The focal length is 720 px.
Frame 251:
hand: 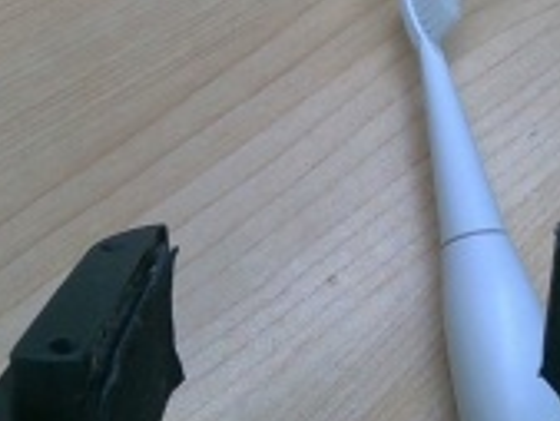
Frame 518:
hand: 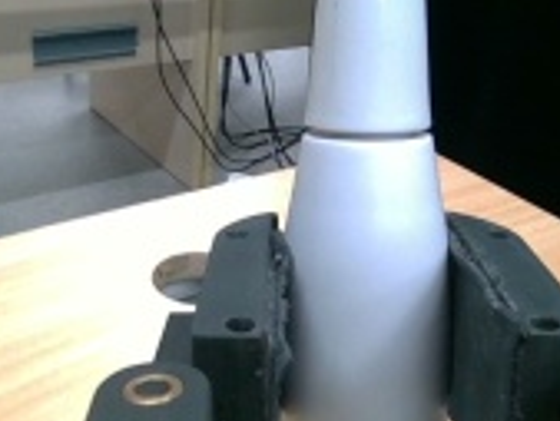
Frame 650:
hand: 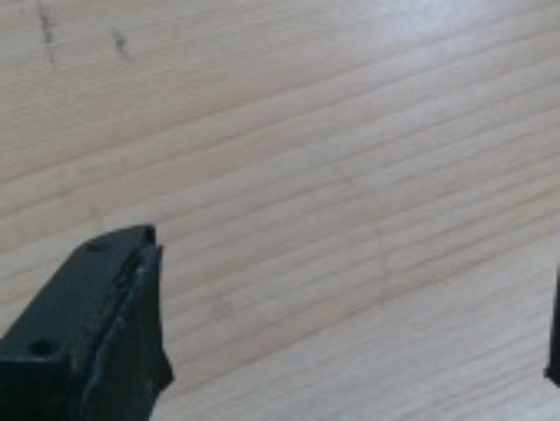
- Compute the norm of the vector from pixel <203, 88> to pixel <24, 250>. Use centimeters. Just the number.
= 7.0
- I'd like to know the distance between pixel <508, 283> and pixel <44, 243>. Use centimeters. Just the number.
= 11.3
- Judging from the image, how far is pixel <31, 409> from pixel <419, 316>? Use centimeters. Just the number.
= 10.9
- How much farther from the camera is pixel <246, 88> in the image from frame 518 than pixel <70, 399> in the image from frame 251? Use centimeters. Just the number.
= 197.6
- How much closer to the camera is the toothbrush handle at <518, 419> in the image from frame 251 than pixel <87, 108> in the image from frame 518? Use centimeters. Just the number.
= 184.5
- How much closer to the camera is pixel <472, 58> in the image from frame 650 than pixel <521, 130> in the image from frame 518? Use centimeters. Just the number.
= 92.7
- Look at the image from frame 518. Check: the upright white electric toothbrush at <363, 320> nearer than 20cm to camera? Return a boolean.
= True
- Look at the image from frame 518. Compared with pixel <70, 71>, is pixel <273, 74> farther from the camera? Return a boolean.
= True
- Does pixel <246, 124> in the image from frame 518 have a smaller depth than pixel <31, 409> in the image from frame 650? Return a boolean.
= False
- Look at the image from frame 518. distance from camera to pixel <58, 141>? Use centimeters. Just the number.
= 179.4
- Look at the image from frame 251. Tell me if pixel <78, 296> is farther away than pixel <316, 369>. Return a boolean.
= False
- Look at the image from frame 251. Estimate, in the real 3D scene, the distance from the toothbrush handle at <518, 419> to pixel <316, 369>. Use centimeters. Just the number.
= 4.9
